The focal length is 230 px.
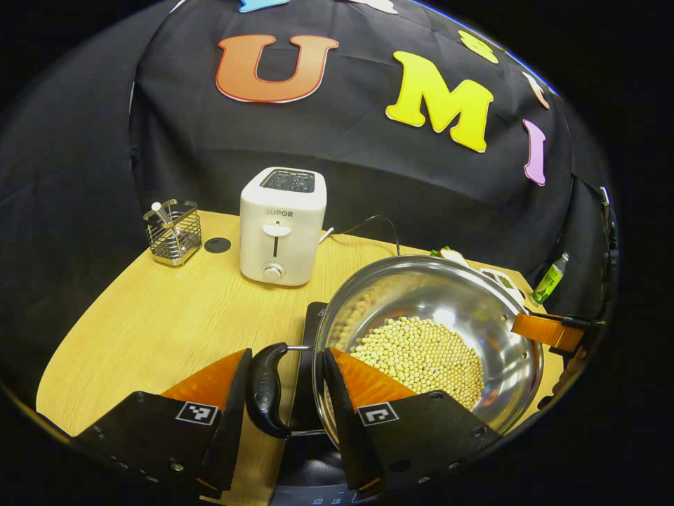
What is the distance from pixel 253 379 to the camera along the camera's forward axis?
9.8 centimetres

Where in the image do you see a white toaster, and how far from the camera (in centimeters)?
(282,225), 27.6 centimeters

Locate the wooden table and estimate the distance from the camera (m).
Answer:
(163, 330), 0.204 m

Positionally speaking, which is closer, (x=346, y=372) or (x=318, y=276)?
(x=346, y=372)

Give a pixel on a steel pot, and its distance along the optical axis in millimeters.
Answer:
[444,316], 258 millimeters

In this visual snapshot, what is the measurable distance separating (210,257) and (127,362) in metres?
0.253

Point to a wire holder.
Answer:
[172,232]

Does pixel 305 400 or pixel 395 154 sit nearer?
pixel 305 400

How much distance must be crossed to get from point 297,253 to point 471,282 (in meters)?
0.245

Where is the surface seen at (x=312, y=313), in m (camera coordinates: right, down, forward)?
(-0.027, 0.080, 0.253)

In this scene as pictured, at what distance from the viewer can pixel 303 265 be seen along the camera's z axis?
12.85 inches

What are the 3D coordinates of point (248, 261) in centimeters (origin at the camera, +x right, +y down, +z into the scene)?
(-12.8, 1.3, 30.9)

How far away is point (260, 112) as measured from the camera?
1.362ft

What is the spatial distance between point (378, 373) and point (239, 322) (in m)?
0.214

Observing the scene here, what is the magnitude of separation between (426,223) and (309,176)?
0.401 meters

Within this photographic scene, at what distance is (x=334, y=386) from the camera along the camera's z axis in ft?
0.316

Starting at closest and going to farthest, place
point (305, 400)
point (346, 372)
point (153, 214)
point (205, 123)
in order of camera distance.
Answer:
1. point (346, 372)
2. point (305, 400)
3. point (153, 214)
4. point (205, 123)

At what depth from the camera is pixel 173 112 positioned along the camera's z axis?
0.349 m

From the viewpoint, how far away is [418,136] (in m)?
0.496

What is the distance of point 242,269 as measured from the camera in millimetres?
325

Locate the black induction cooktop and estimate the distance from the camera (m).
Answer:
[312, 320], 0.243 m

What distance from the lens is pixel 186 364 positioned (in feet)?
0.593
